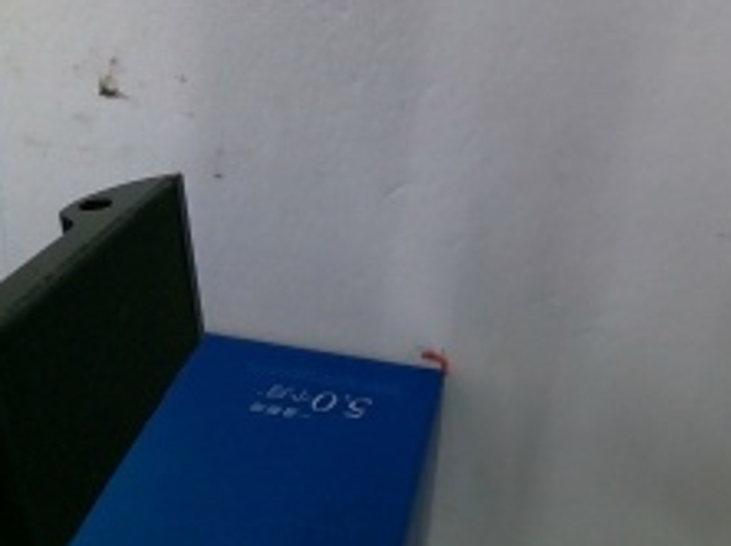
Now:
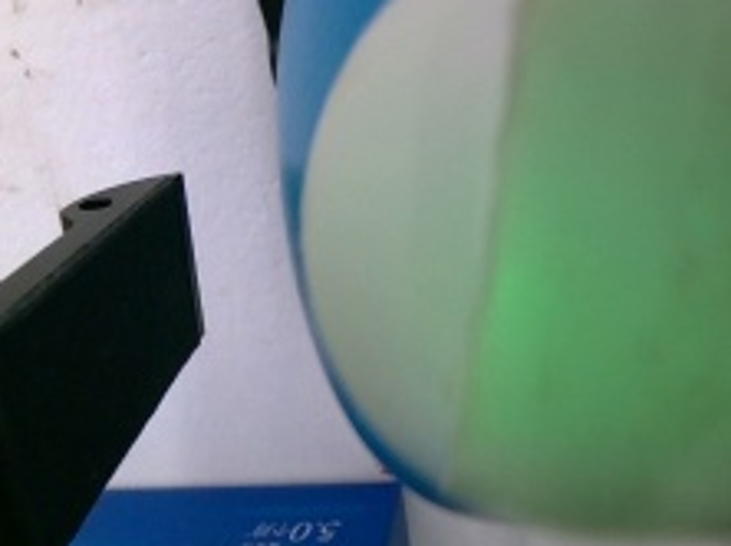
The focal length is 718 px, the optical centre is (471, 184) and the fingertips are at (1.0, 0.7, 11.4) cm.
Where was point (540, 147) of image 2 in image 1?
out of view
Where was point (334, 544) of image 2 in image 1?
[364, 422]
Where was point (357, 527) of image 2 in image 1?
[392, 410]
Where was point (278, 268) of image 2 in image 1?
[348, 86]
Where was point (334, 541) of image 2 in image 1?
[364, 418]
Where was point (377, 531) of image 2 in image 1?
[416, 418]
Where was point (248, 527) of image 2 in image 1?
[262, 386]
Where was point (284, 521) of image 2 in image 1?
[305, 387]
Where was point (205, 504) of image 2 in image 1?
[211, 353]
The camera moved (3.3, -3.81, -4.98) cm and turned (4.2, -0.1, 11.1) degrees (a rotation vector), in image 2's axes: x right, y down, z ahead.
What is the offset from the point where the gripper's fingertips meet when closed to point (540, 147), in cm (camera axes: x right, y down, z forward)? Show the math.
In image 1: out of view, so can't triangulate
Depth ≈ 7.4 cm
Right of the camera = (x - centre x) · depth / focal length = (540 - 471) · 7.4 / 718 = 0.7 cm
Down from the camera = (y - centre y) · depth / focal length = (147 - 184) · 7.4 / 718 = -0.4 cm
From the fingertips = (right, down, depth) - fingertips = (0.7, -0.4, 7.4) - (1.0, 0.7, 11.4) = (-0.3, -1.1, -4.0) cm
Would the fingertips close on that exact spot? no
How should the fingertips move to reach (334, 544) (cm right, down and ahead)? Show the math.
In image 1: (364, 422)
Lens distortion: small
With the camera's turn undone = (364, 422) rotated by (-4.2, 0.1, -11.1) degrees = (417, 498)
Shift in x = 417 - 334 = 83 px
Pixels from centre = 417 - 471 = -54 px
Depth = (focal length · move right - pixels from centre · move ahead) / shift = (718 · 3.3 - (-54) · (-4.98)) / 83 = (2369.4 - 268.92) / 83 = 2100.48 / 83 = 25.3 cm
Right of the camera = (x - centre x) · depth / focal length = (334 - 471) · 25.3 / 718 = -4.8 cm
Down from the camera = (y - centre y) · depth / focal length = (544 - 184) · 25.3 / 718 = 12.7 cm
From the fingertips = (right, down, depth) - fingertips = (-4.8, 12.7, 25.3) - (1.0, 0.7, 11.4) = (-5.8, 12.0, 13.9) cm
Would the fingertips close on that exact spot? no
